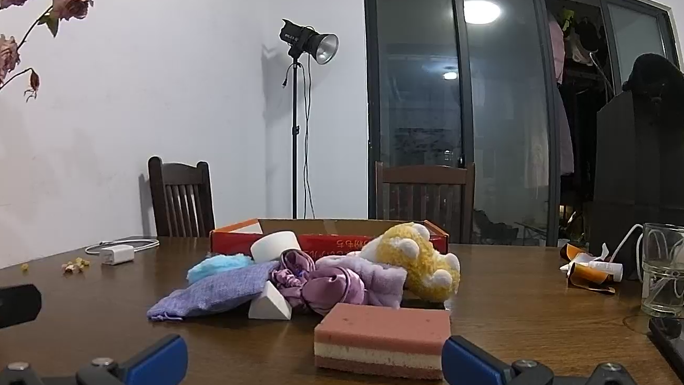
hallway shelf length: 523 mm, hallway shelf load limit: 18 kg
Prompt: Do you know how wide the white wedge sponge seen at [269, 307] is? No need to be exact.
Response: ~4 centimetres

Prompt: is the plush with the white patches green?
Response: No, it's yellow with white patches.

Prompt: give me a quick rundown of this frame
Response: A wooden table with a pile of cloths, a plush toy, a layered sponge block and an open red box, with chairs, a studio light and glass doors behind.

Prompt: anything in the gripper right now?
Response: no, nothing held

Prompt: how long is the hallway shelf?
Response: 523 mm

